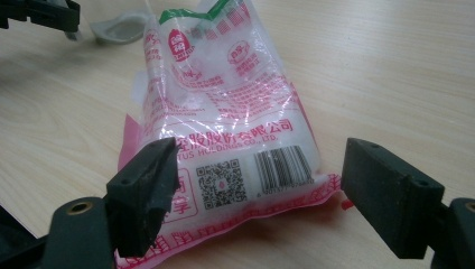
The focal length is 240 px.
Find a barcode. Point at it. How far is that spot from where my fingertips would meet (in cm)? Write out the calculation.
Where the fingertips would meet: at (256, 148), depth ≈ 11.2 cm
Barcode: at (282, 165), depth ≈ 12.3 cm
Forward = object depth − fingertip depth = 12.3 − 11.2 = 1.1 cm
Right of the fingertips ≈ 1.4 cm
Down from the fingertips ≈ 0.9 cm
Total distance = √(forward² + right² + down²) = √(1.1² + 1.4² + 0.9²) = 2.0 cm
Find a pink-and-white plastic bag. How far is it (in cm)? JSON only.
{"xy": [220, 98], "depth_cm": 15.8}
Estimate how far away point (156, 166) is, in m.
0.076
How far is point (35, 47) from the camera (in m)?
0.336
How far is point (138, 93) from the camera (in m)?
0.247
